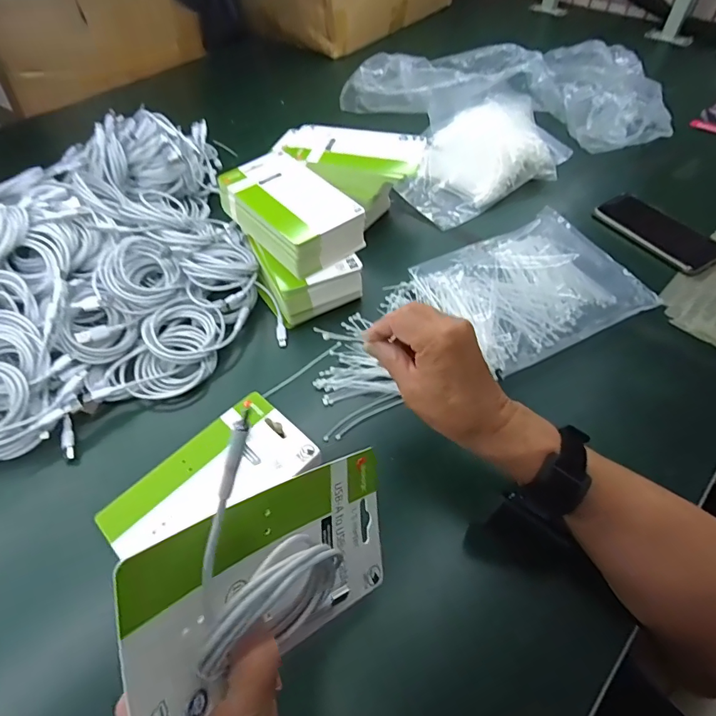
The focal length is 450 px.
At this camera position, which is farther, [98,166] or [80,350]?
[98,166]

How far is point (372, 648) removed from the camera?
39.8cm

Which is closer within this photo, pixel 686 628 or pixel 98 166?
pixel 686 628

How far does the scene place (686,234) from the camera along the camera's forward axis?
621mm

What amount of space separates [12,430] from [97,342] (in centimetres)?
11.5

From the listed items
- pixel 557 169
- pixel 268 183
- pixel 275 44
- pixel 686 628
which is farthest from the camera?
pixel 275 44

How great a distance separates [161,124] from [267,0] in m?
0.58

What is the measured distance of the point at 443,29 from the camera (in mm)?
1132

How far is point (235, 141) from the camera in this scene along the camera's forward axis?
2.633 ft

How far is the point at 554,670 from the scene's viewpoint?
36.7 centimetres

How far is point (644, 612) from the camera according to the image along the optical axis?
0.34 meters

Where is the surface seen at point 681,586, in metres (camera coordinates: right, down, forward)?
(0.229, 0.162, 0.316)

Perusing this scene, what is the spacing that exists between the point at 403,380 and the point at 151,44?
3.275 feet

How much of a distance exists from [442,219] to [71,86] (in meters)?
0.83

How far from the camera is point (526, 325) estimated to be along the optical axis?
1.721 feet

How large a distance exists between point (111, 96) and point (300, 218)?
0.75m

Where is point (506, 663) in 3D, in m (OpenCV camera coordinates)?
(0.127, 0.260, 0.381)

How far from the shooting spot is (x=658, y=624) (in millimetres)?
331

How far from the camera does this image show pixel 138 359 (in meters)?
0.49

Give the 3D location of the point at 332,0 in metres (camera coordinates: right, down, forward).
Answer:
(-0.052, -0.717, 0.897)

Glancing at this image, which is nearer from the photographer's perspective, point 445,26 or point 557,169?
point 557,169

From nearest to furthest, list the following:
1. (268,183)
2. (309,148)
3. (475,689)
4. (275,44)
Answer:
(475,689) → (268,183) → (309,148) → (275,44)

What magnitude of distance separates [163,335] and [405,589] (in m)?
0.37
